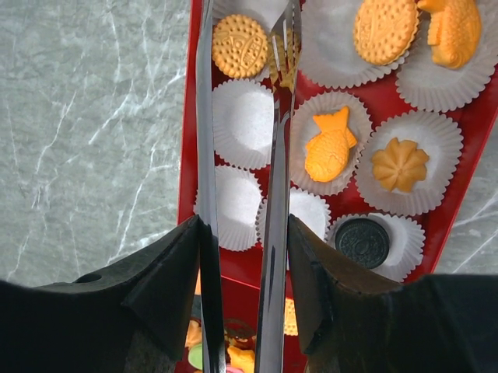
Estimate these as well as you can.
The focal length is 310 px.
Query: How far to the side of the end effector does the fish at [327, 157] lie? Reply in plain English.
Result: With respect to the gripper tips, the lateral displacement of the fish at [327, 157] is 6.4 centimetres right.
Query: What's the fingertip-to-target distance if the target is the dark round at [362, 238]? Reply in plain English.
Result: Distance from the claw tips to the dark round at [362, 238] is estimated at 15.2 centimetres.
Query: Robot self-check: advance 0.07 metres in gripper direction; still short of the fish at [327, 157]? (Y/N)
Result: Y.
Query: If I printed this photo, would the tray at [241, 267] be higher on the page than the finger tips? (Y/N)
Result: N.
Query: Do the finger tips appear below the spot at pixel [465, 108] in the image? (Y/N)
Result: Y.
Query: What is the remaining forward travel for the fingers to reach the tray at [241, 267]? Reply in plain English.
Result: The along-axis distance from the fingertips to the tray at [241, 267] works out to 3.8 centimetres.
